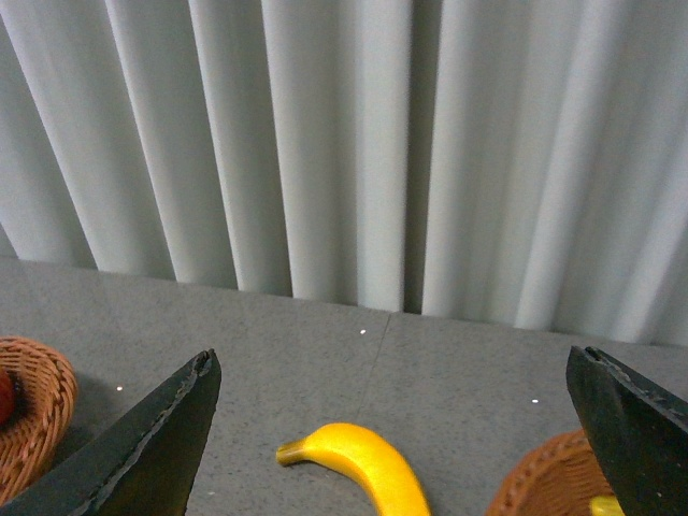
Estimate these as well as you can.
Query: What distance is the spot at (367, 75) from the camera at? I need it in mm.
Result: about 438 millimeters
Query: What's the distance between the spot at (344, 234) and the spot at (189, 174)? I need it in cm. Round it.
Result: about 21 centimeters
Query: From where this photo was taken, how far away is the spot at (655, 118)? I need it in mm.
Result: about 411 millimeters
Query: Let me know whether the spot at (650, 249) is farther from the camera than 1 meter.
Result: no
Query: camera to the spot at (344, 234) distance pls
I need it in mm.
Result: about 563 millimeters
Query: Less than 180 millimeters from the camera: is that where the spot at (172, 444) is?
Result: yes
